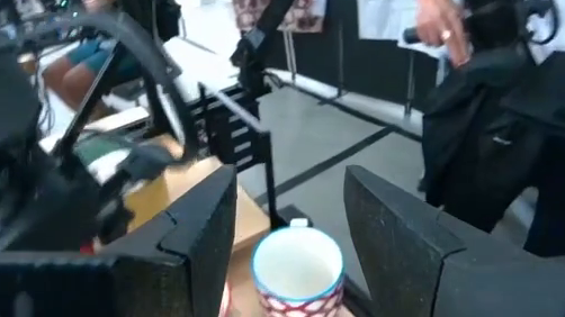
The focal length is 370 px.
The lateral offset of the mug seen at column 296, row 263 from the gripper fingertips is 2.2 cm to the right.
Judging by the wrist camera, the tool tip reaches alignment with the mug seen at column 296, row 263 by moving down.
Looking through the camera, the mug seen at column 296, row 263 is about 34.3 cm away.
